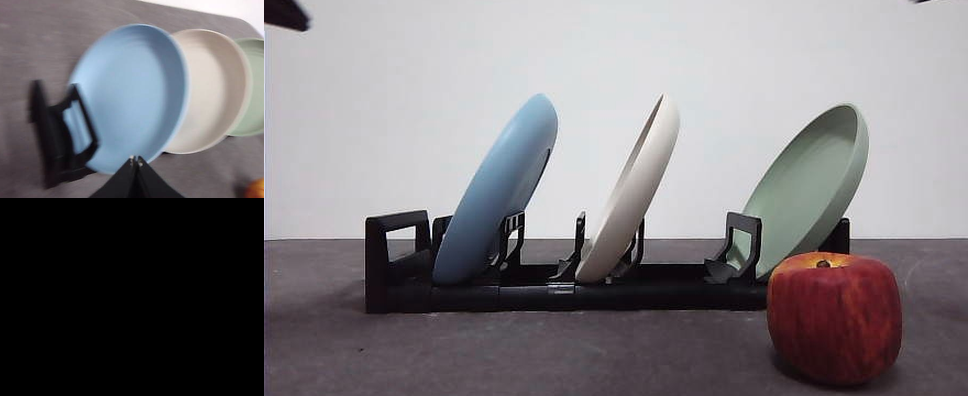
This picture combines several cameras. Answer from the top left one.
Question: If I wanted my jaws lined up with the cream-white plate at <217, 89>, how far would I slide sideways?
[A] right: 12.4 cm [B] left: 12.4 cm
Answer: A

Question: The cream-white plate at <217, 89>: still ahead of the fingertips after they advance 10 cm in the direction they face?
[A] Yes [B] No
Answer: A

